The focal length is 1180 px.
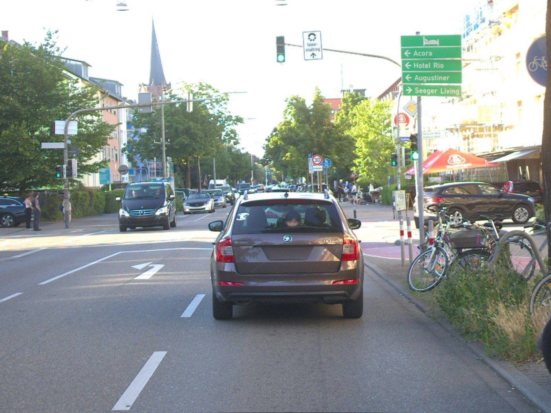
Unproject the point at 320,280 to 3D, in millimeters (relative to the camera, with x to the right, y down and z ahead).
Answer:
(465, 766, 12282)

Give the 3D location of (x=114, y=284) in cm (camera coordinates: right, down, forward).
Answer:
(-261, 125, 1914)

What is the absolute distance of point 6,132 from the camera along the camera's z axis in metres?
58.7

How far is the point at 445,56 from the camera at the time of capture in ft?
62.8

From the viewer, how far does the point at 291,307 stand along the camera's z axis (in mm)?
12501

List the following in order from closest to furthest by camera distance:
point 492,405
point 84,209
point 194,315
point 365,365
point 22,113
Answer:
point 492,405
point 365,365
point 194,315
point 22,113
point 84,209

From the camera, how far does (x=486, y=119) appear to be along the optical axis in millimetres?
74144

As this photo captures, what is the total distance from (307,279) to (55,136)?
51.4 meters

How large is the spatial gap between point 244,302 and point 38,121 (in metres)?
48.2

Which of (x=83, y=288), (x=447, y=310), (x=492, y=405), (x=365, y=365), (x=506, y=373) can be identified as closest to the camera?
(x=492, y=405)

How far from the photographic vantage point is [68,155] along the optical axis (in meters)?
61.1

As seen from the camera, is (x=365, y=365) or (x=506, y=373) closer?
(x=506, y=373)

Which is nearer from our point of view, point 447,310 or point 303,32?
point 447,310

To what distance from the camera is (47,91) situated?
61.1 meters

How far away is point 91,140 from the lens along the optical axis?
59352 mm

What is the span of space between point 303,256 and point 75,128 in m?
43.1

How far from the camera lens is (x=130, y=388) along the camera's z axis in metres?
9.07

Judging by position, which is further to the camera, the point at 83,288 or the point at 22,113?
the point at 22,113

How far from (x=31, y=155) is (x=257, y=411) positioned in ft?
173

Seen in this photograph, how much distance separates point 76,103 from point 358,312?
51571 millimetres

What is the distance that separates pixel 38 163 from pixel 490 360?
5193cm

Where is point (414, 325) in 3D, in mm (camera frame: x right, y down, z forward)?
(1542, 1306, 13028)

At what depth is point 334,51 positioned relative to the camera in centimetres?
3603
